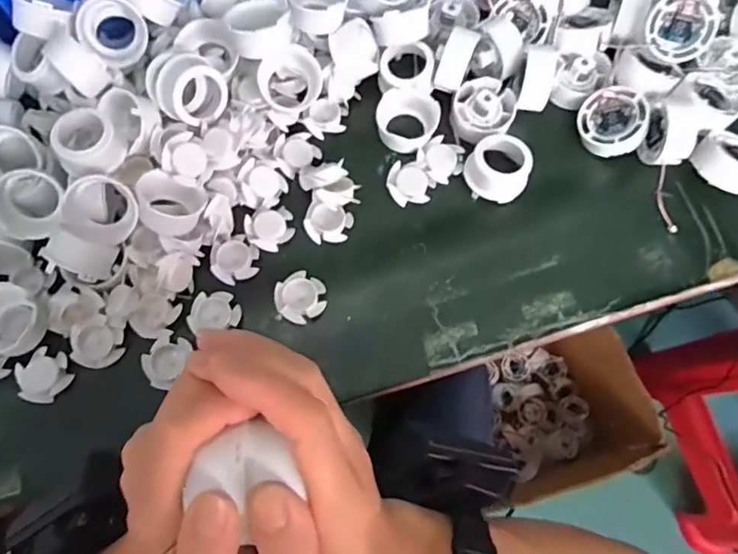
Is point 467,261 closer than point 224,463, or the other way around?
point 224,463

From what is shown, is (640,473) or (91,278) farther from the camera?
(640,473)

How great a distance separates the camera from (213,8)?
1.565ft

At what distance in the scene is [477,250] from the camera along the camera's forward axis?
1.705 ft

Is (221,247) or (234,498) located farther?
(221,247)

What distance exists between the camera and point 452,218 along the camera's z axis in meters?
0.483

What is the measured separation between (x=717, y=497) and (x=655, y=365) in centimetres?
25.5

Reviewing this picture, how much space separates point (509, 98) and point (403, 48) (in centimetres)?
10.6

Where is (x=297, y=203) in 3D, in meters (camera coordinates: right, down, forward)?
(-0.062, -0.064, 0.473)

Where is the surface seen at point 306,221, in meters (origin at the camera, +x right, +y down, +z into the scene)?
(-0.054, -0.047, 0.469)

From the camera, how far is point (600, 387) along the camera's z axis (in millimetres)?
1017

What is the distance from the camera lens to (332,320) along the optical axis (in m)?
0.450

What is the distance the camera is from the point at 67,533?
0.904ft

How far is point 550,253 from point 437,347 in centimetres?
17.5

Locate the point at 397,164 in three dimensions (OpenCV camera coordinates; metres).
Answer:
(0.024, -0.098, 0.485)

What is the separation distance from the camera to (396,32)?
494mm

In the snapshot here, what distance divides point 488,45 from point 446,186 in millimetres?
132

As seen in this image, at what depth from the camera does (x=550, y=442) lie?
1062 mm

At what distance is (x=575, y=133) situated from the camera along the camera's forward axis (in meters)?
0.505

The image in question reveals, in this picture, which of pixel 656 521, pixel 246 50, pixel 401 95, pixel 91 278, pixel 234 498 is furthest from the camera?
pixel 656 521

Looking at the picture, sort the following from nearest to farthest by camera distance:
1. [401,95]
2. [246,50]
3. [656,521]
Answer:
[246,50] → [401,95] → [656,521]

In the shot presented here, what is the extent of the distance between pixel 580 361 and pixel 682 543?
1.277 feet

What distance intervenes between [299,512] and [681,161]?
0.440 metres
